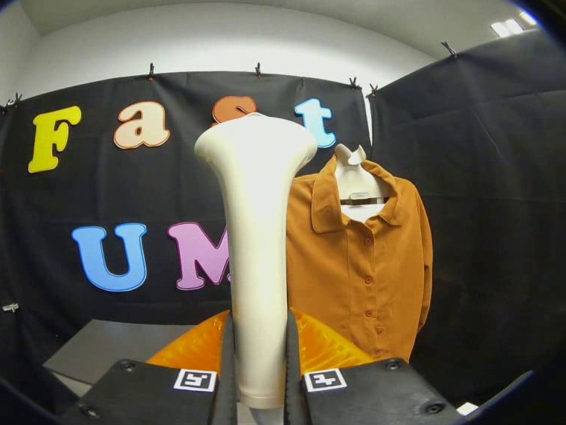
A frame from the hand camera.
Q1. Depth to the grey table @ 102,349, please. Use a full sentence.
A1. The grey table @ 102,349 lies at roughly 353 millimetres from the camera.

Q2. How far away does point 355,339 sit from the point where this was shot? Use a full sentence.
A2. Relative to the camera, point 355,339 sits at a depth of 459 millimetres.

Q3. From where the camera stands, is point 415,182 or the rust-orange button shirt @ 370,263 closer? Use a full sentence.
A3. Of point 415,182 and the rust-orange button shirt @ 370,263, the camera is closer to the rust-orange button shirt @ 370,263.

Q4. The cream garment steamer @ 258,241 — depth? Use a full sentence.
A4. The cream garment steamer @ 258,241 lies at roughly 128 millimetres from the camera.

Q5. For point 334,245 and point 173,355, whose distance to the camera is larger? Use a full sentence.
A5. Of the pair point 334,245 and point 173,355, the one farther out is point 334,245.

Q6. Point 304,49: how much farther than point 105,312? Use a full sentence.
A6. The difference in camera distance, point 304,49 minus point 105,312, is 388 millimetres.

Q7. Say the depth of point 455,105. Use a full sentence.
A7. Point 455,105 appears at a camera distance of 710 millimetres.

